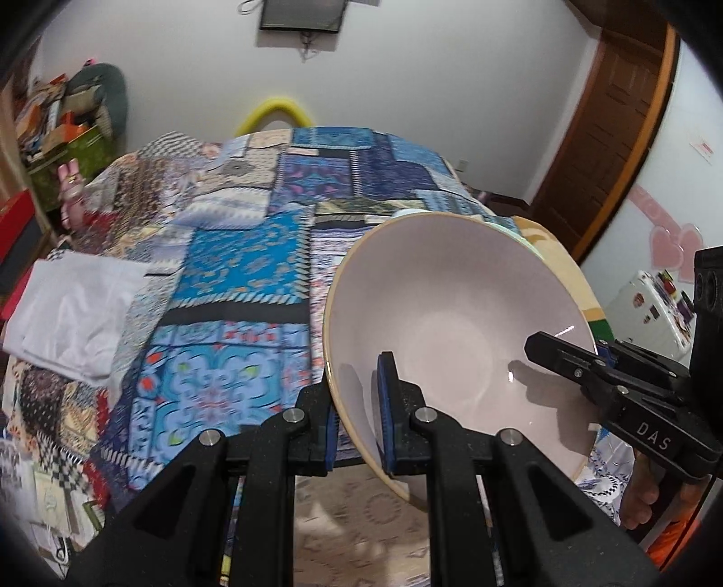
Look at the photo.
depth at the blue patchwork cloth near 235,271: 32.0 centimeters
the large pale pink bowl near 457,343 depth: 15.0 centimeters
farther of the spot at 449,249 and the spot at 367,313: The spot at 449,249
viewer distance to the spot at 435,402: 13.0 centimeters
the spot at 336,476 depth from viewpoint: 18.9 centimeters
